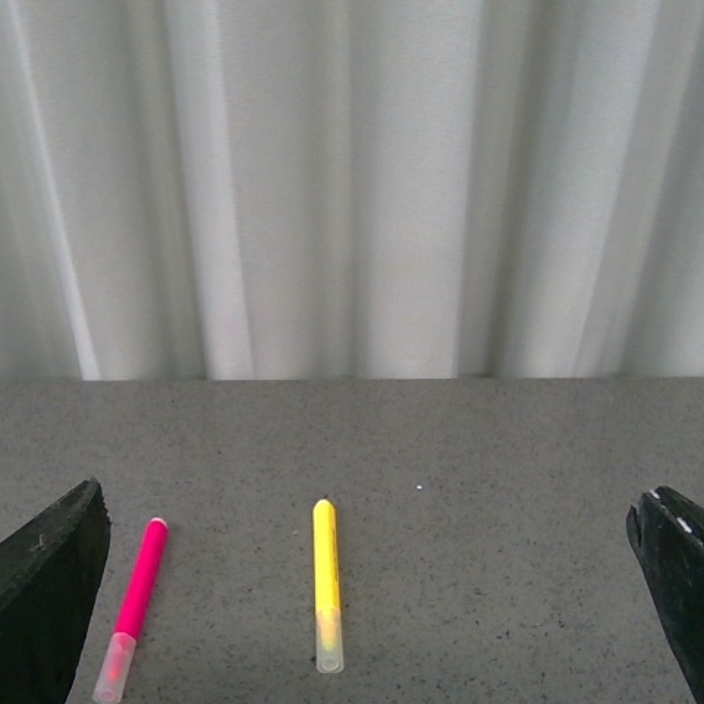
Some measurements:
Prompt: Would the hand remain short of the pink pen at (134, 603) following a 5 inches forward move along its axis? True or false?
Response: true

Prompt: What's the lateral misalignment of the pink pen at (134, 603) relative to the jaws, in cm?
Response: 12.4 centimetres left or so.

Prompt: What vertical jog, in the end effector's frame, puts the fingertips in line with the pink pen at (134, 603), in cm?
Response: Shift 24.9 centimetres down.

